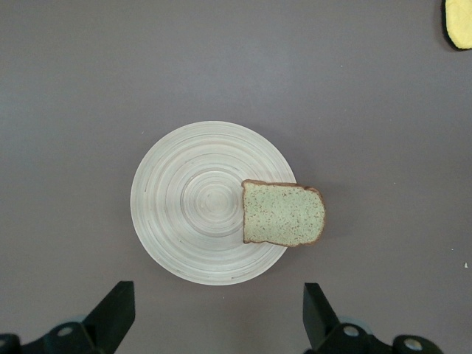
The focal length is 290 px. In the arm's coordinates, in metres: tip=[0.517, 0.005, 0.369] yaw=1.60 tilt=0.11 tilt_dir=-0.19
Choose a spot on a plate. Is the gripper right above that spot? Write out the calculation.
Plate: at (187, 213)
Spot straight below the gripper: (237, 175)
Gap right in the picture ~ -0.094 m
Gap up in the picture ~ -0.071 m
Picture right, in the arm's axes = (cos(yaw), sin(yaw)) = (cos(1.60), sin(1.60)) = (-0.029, 1.000)
Picture up, in the arm's axes = (-sin(yaw), cos(yaw)) = (-1.000, -0.029)
Move = gap right * picture right + gap up * picture up = -0.094 * (-0.029, 1.000) + (-0.071) * (-1.000, -0.029) = (0.074, -0.092) m
New position = tip + move = (0.517, 0.005) + (0.074, -0.092) = (0.591, -0.087) m
Distance to move = sqrt(0.074**2 + (-0.092)**2) = 0.118 m
Lined up (within 0.02 m)? 0.118 >= 0.02, so no
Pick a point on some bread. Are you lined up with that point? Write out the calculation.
Bread: at (284, 213)
Spot straight below the gripper: (237, 175)
Gap right in the picture ~ 0.080 m
Gap up in the picture ~ -0.059 m
Picture right, in the arm's axes = (cos(yaw), sin(yaw)) = (cos(1.60), sin(1.60)) = (-0.029, 1.000)
Picture up, in the arm's axes = (-sin(yaw), cos(yaw)) = (-1.000, -0.029)
Move = gap right * picture right + gap up * picture up = 0.080 * (-0.029, 1.000) + (-0.059) * (-1.000, -0.029) = (0.057, 0.082) m
New position = tip + move = (0.517, 0.005) + (0.057, 0.082) = (0.574, 0.087) m
Distance to move = sqrt(0.057**2 + 0.082**2) = 0.100 m
Lined up (within 0.02 m)? 0.100 >= 0.02, so no
